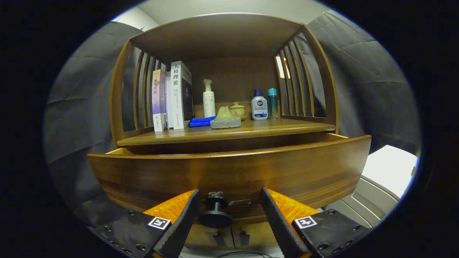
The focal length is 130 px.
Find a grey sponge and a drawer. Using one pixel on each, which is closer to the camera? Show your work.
Grey sponge: at (230, 123), depth ≈ 29.7 cm
Drawer: at (307, 165), depth ≈ 13.6 cm
Compare the depths: 13.6 < 29.7
Closer to the camera: drawer
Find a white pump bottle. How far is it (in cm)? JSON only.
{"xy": [209, 100], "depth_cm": 44.5}
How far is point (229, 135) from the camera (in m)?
0.235
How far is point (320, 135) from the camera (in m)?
0.258
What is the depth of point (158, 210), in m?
0.084
